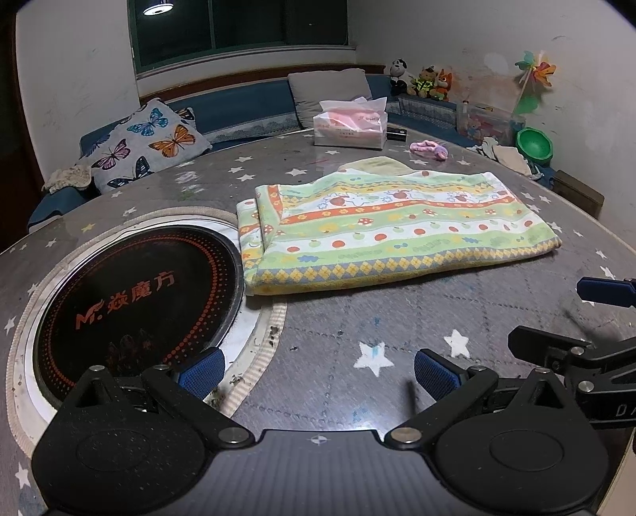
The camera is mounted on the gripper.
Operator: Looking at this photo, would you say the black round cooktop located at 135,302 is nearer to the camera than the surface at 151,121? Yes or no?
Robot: yes
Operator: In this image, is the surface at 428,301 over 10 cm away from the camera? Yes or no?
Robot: yes
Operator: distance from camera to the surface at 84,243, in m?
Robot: 0.304
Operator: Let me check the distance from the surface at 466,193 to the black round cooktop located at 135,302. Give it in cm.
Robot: 36.7
